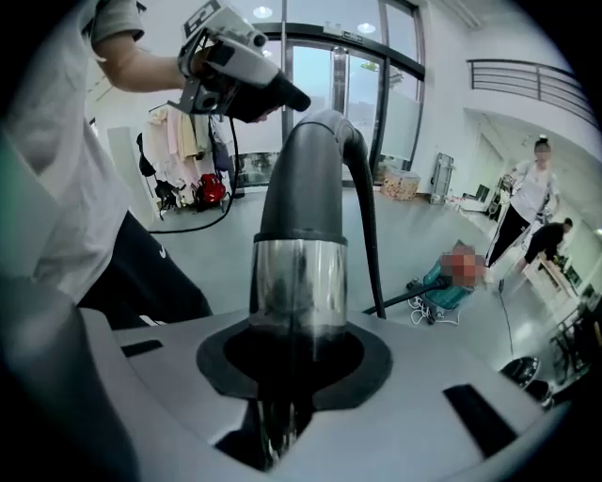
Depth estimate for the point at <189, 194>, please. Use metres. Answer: 1.66 metres.
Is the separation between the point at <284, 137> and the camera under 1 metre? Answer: No.
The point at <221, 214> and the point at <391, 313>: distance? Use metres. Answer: About 2.08 metres apart.
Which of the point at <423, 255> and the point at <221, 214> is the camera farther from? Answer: I'd go with the point at <221, 214>.
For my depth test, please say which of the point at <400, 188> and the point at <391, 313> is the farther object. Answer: The point at <400, 188>, it's more distant.
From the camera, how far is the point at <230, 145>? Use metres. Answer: Close to 1.54 metres.
